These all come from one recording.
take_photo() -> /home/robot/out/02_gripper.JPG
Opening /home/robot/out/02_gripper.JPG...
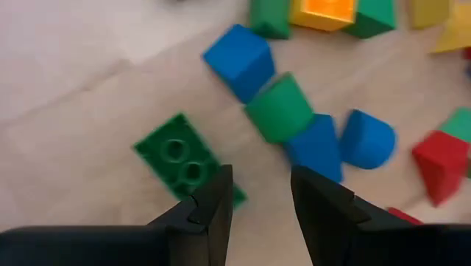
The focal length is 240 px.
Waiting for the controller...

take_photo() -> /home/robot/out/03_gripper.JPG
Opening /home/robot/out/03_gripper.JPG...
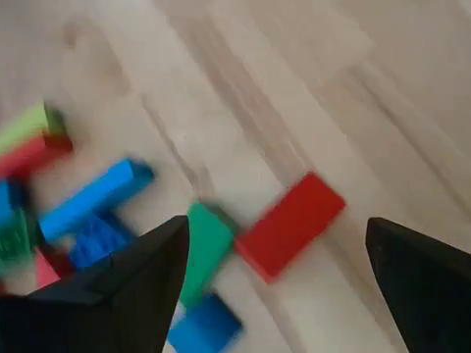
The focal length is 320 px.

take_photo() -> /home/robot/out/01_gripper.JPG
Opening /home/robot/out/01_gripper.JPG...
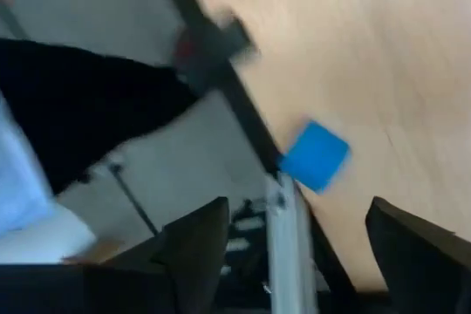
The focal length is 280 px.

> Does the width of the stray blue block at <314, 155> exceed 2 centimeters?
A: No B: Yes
B
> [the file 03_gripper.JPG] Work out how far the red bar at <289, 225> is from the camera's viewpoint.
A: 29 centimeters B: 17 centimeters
B
